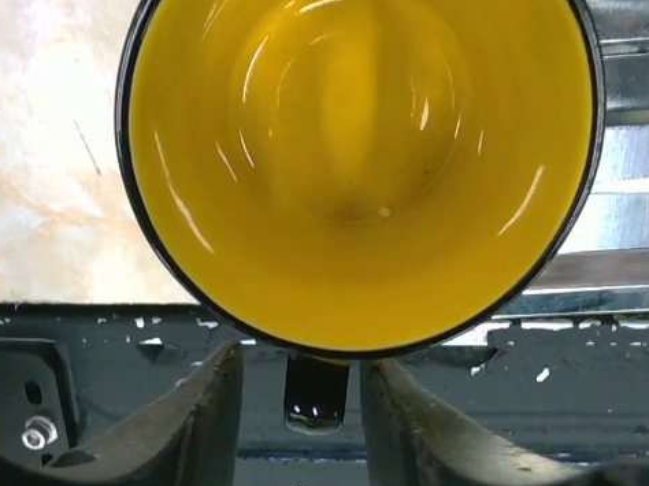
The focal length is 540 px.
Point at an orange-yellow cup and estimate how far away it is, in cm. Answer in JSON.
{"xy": [359, 133], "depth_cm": 15.3}
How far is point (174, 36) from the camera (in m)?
0.107
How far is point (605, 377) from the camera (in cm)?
20.6
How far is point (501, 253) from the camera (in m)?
0.109
